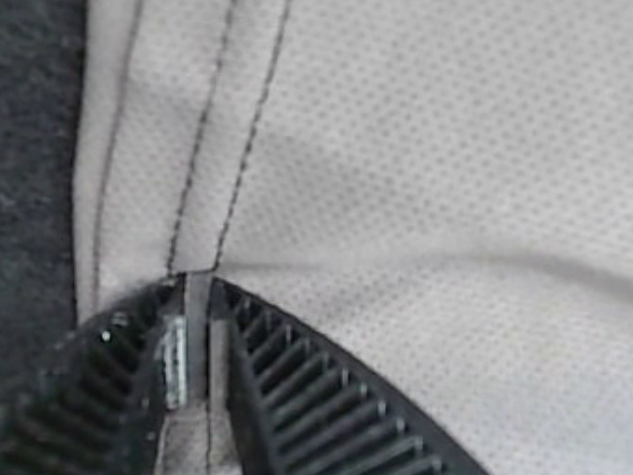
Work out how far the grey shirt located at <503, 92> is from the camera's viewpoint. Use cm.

13.2

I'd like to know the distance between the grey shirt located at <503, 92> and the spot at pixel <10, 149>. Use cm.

7.6

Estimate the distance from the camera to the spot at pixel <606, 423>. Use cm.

16.5

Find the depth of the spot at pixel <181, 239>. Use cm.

12.9

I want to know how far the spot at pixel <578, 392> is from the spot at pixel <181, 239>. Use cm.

8.0

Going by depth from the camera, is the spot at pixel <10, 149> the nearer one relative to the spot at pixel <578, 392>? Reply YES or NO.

YES

